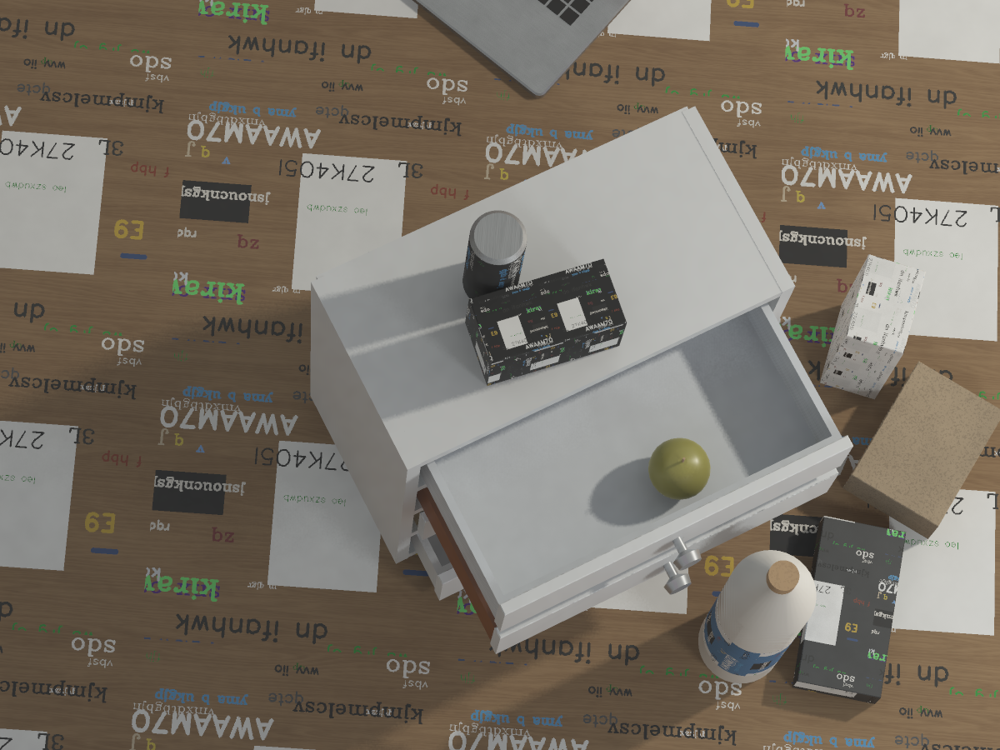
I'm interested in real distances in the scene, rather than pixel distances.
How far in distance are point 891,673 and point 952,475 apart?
219 mm

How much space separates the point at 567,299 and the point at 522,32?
2.090 feet

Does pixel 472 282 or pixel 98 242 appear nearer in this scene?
pixel 472 282

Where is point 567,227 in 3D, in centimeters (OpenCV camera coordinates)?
(6.5, -14.2, 292.4)

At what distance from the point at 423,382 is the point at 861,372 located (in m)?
0.576

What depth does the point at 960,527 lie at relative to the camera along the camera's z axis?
10.687ft

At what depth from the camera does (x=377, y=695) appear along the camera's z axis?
3166mm

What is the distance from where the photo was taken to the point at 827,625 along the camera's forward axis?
3.181 metres

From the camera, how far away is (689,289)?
291.4cm

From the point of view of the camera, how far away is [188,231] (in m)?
3.301

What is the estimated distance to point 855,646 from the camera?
3.176 meters

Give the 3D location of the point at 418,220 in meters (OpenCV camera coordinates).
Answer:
(-0.089, -0.169, 3.321)

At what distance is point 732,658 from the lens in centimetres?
309.9

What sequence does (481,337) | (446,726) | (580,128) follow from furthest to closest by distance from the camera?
1. (580,128)
2. (446,726)
3. (481,337)

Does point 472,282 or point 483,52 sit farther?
point 483,52

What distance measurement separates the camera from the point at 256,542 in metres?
3.206

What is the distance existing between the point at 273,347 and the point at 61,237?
262 millimetres
